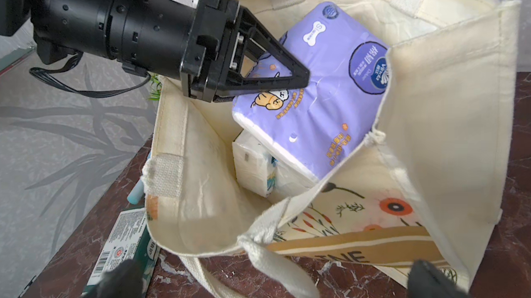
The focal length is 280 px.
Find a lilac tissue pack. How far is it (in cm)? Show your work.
Location: (310, 123)
Edge pixels: (271, 154), (367, 30)
Span in the image = sqrt((367 - 271)^2 + (154 - 30)^2) = 157 px
Physical span ≈ 13.6 cm
Depth = focal length * physical span / span in the image = 280 * 13.6 / 157 = 24.3 cm
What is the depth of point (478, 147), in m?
0.230
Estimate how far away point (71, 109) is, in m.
0.704
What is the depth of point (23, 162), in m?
0.634
